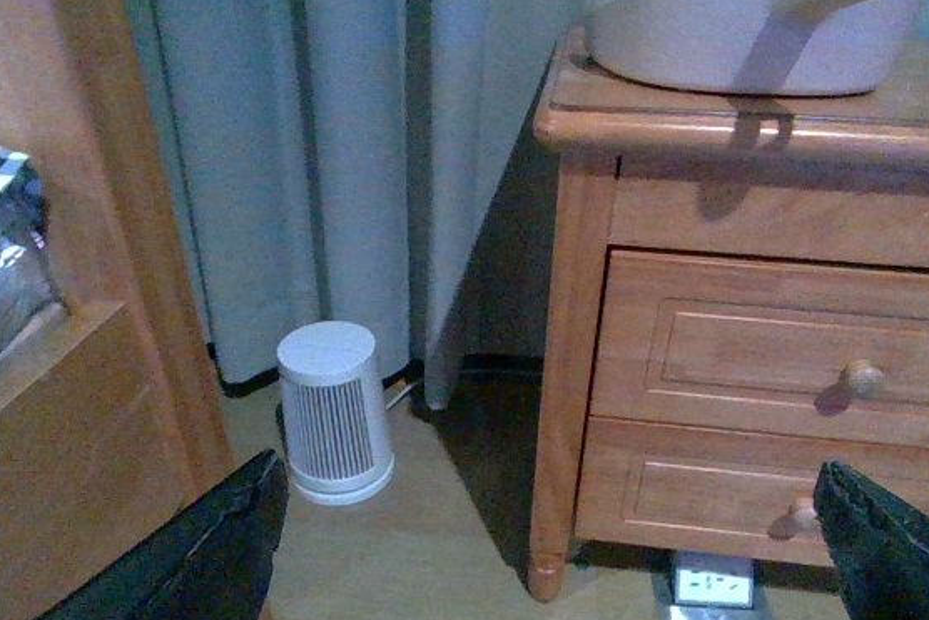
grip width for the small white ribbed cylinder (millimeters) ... 120
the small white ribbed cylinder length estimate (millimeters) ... 221
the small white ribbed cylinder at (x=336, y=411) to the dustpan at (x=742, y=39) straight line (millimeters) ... 549
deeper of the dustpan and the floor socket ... floor socket
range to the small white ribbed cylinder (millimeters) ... 755
